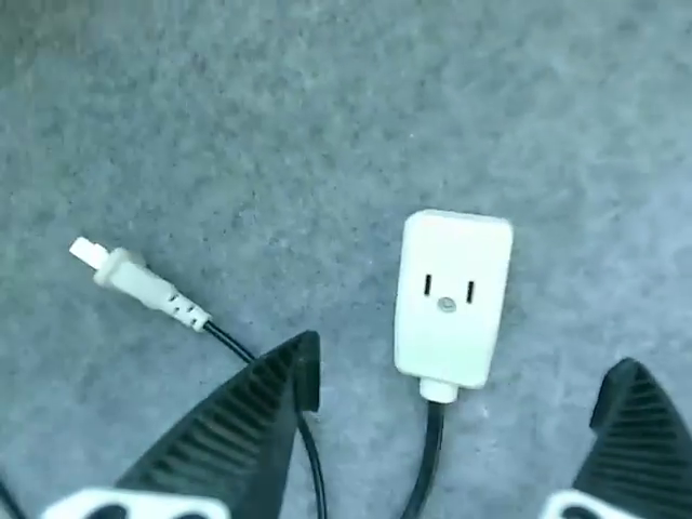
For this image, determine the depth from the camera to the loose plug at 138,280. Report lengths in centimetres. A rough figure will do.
17 centimetres

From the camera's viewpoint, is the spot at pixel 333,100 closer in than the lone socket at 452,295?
no

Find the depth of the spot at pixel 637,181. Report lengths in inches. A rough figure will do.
6 inches

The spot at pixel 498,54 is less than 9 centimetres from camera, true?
no

